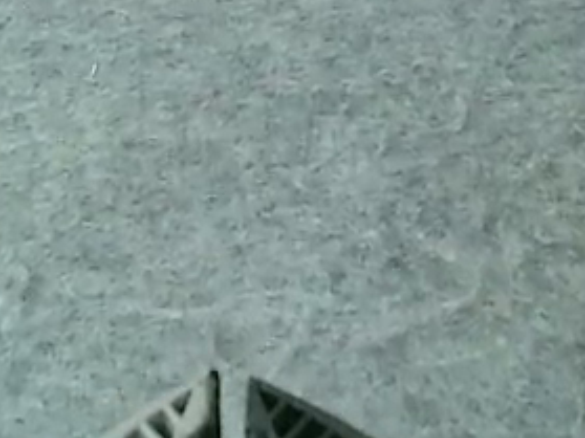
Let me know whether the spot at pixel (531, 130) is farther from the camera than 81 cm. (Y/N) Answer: N
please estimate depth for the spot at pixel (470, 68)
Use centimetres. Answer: about 35.2 cm
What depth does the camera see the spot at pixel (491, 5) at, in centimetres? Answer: about 37.4 cm
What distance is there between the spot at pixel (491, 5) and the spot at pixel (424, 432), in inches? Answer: about 7.4 in
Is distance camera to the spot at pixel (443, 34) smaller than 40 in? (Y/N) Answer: Y
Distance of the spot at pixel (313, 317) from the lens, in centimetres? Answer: about 28.8 cm
